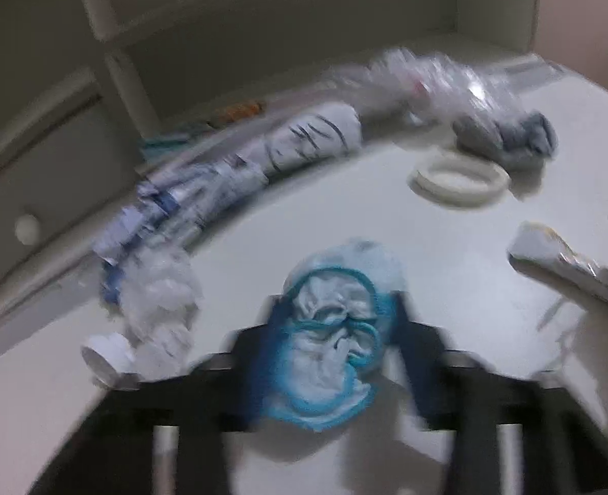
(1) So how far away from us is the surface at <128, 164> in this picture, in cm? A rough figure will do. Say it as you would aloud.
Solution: Twenty-one centimetres
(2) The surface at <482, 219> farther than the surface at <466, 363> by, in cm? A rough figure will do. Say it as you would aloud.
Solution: Eight centimetres
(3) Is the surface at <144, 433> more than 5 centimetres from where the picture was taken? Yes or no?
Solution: Yes
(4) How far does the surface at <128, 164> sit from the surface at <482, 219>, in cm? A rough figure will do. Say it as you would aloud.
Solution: Twenty-five centimetres
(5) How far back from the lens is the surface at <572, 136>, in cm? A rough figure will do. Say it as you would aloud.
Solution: Nineteen centimetres
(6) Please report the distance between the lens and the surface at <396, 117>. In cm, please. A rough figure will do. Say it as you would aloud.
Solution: Twenty-two centimetres
